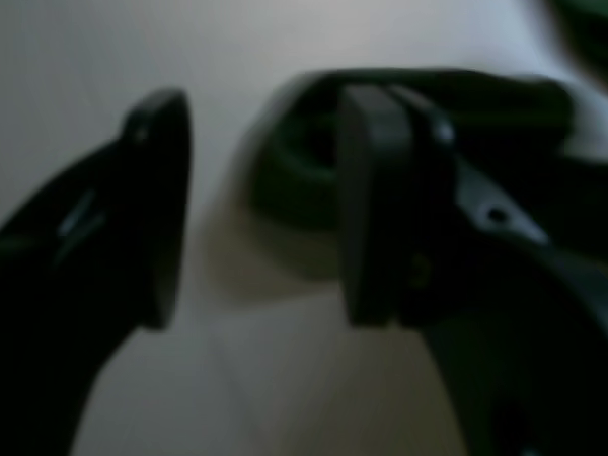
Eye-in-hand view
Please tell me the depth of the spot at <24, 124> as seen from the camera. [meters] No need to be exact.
0.30 m

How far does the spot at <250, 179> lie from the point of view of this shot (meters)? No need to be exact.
0.27 m

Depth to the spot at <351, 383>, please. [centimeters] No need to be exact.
23 cm

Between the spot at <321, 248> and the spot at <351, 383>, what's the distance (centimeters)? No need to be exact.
6 cm

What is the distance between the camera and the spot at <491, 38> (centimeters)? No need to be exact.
30 cm

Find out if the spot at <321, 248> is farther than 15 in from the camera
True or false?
false

